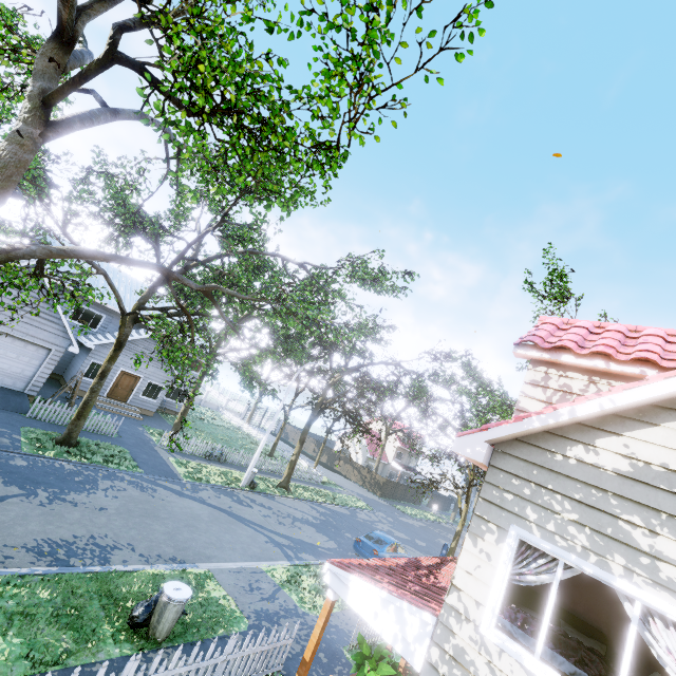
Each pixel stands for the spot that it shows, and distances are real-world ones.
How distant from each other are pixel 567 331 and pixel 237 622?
424 inches

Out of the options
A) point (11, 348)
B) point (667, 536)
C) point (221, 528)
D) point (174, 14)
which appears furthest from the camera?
point (11, 348)

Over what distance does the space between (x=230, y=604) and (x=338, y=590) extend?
233 inches

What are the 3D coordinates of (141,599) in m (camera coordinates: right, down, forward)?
(-4.86, 6.45, 8.34)

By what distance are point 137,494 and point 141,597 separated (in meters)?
6.12

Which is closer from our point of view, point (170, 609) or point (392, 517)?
point (170, 609)

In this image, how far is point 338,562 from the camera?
6152 millimetres

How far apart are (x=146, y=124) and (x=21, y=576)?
9781mm

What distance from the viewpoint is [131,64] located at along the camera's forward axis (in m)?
5.60

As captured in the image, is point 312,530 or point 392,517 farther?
point 392,517

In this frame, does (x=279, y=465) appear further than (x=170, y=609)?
Yes

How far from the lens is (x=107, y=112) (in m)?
6.71

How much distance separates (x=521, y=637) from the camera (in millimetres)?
5184

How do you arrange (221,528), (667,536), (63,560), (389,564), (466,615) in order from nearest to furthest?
(667,536) < (466,615) < (389,564) < (63,560) < (221,528)

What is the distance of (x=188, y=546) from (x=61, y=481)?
5.19 m

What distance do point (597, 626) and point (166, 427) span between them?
2609cm

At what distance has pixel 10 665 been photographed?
18.6 ft

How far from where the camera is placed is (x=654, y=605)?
12.1 ft

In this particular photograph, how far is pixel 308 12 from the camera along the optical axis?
6.03m

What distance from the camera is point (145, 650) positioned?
23.1ft

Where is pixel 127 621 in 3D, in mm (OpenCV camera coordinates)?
(-4656, 6267, 7469)

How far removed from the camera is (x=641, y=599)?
3.75 metres

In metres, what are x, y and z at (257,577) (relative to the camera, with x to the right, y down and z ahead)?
(-2.80, 8.30, 11.73)
